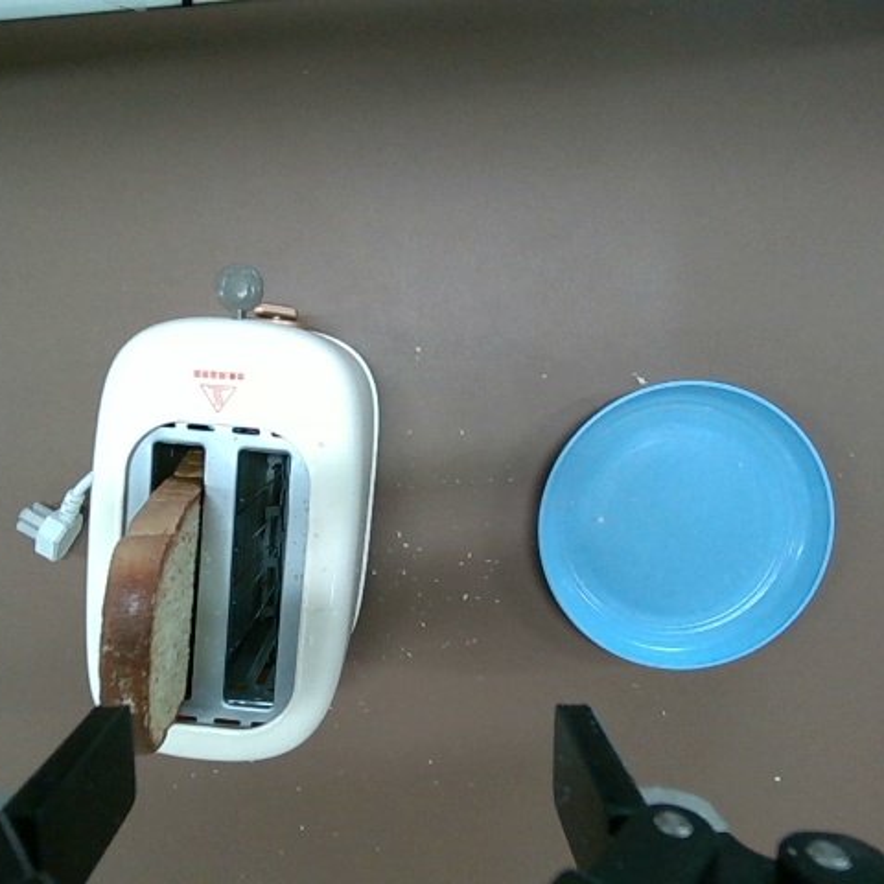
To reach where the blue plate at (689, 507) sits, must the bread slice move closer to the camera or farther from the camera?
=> Farther
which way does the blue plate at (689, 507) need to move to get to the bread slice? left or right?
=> Left
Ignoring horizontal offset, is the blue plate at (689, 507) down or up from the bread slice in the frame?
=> Up
